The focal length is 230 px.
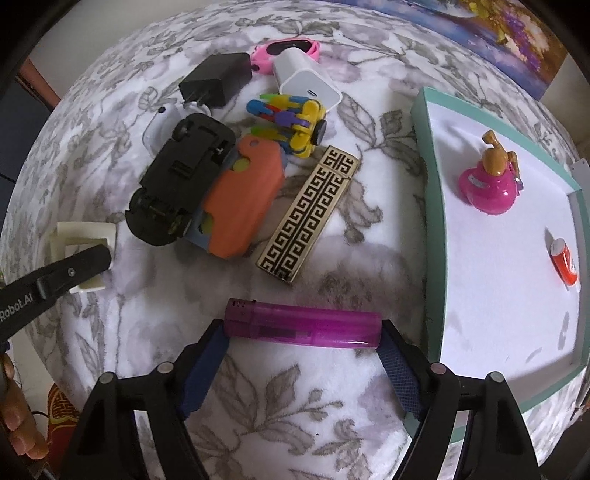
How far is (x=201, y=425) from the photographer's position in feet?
0.349

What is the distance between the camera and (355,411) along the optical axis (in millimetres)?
107

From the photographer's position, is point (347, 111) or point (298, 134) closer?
point (298, 134)

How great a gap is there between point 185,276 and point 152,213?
4.4 centimetres

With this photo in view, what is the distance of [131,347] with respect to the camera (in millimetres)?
115

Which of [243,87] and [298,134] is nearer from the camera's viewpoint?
[298,134]

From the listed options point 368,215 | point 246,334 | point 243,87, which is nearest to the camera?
point 246,334

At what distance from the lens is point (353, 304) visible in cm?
11.7

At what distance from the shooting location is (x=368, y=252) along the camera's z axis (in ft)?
0.399

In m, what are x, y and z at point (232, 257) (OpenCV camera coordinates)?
(-0.037, -0.002, 0.123)

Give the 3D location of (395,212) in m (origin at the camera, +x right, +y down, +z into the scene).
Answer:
(0.058, -0.028, 0.125)

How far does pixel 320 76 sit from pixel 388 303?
0.140 meters

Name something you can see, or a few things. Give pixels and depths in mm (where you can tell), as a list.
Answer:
- glossy white charger cube [308,79]: 105 mm
- teal-rimmed white tray [435,207]: 104 mm
- gold rectangular lighter [308,214]: 111 mm
- small red can [564,260]
- orange plastic toy [242,201]: 107 mm
- translucent purple lighter [302,327]: 103 mm

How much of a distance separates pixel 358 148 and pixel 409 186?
0.135 ft

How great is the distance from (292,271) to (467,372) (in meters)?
0.133

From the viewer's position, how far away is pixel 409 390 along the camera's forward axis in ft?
0.223

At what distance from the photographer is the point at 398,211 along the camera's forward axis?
0.125 m

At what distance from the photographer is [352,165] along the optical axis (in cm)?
11.4
